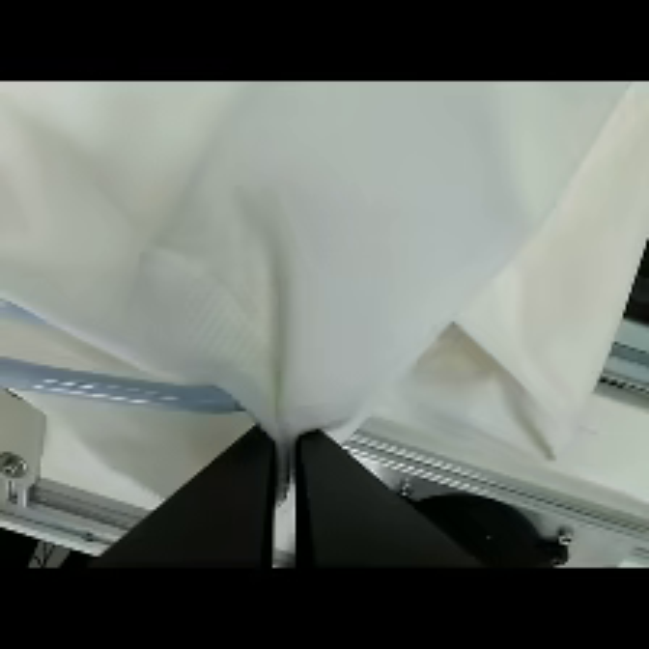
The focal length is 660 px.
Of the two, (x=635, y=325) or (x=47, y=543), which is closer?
(x=635, y=325)

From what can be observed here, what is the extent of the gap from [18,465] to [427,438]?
27.8 centimetres

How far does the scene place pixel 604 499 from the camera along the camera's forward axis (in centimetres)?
40.3

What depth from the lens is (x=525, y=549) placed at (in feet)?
1.39

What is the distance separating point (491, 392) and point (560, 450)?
2.24 inches

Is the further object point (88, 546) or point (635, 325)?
point (88, 546)

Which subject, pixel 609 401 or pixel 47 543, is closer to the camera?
pixel 609 401

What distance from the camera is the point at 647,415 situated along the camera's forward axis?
0.37 meters

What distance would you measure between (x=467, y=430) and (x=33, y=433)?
0.28m

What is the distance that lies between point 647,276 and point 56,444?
0.37m

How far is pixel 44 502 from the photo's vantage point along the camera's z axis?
0.48 meters

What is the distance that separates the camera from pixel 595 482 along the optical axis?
0.40 metres

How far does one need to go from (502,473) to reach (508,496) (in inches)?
0.71

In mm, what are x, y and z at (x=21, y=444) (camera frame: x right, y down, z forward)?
(-176, 57, 449)

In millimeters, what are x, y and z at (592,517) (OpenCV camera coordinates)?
(192, 97, 412)

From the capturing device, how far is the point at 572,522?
41.6 centimetres

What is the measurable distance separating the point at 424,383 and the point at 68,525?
287mm

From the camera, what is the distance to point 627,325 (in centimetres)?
34.2

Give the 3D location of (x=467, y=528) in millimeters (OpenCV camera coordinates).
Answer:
(118, 106, 421)

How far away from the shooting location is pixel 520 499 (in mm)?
412

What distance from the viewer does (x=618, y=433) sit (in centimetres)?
37.7
